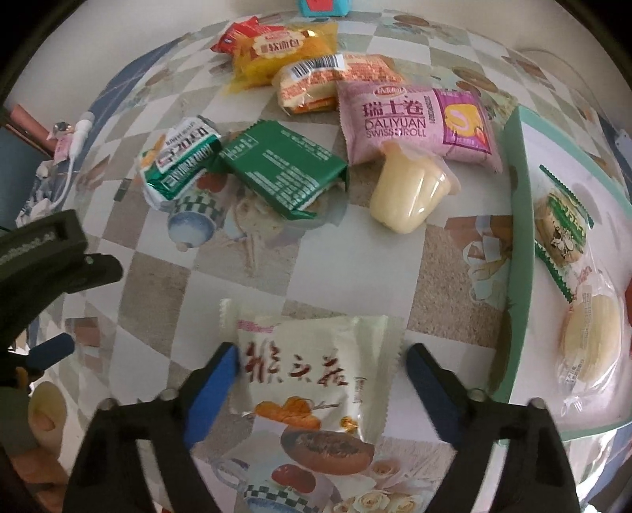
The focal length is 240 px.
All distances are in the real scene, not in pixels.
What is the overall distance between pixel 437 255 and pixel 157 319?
183 mm

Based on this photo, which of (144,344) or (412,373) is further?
(144,344)

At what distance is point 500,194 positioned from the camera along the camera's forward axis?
0.13 m

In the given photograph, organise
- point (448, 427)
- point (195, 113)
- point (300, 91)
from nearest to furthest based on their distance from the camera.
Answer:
point (448, 427)
point (300, 91)
point (195, 113)

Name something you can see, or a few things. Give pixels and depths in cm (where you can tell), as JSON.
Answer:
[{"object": "clear-wrapped bun", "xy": [588, 339]}, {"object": "green packet", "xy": [284, 169], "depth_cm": 11.6}, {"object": "green-edged biscuit packet", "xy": [560, 229]}, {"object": "green-and-white packet", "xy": [182, 157], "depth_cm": 12.7}, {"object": "white snack packet", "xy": [316, 374], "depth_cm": 10.7}, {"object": "pale jelly cup", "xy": [410, 193], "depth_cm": 10.2}]

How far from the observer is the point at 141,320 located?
5.47 inches

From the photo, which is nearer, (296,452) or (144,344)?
(296,452)

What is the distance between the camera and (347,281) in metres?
0.13

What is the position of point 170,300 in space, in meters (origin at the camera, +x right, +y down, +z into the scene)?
(-0.100, 0.015, 0.139)

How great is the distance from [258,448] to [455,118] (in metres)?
0.23

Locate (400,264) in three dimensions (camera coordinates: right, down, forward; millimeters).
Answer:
(43, -8, 127)

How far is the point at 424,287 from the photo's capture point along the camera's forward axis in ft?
0.41

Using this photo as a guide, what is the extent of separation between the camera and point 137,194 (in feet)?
0.53

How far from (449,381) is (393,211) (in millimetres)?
79

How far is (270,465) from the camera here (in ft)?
0.37

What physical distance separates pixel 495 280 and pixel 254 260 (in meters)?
0.14

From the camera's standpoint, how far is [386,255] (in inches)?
5.06

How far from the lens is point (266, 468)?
0.11 meters
